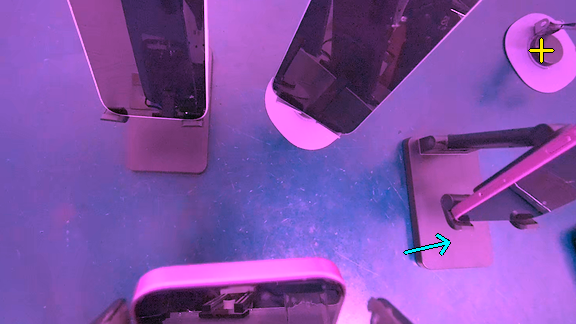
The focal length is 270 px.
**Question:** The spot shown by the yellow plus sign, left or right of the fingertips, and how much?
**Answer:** 0.316 m to the right, approximately.

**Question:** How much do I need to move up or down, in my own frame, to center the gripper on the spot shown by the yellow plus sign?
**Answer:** Move 0.061 m up.

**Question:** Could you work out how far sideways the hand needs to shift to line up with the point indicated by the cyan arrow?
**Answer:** Probably 0.185 m to the right.

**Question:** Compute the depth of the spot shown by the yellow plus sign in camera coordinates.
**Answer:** It's 0.284 m away.

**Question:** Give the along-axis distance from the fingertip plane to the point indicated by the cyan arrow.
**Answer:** About 0.124 m, forward only.

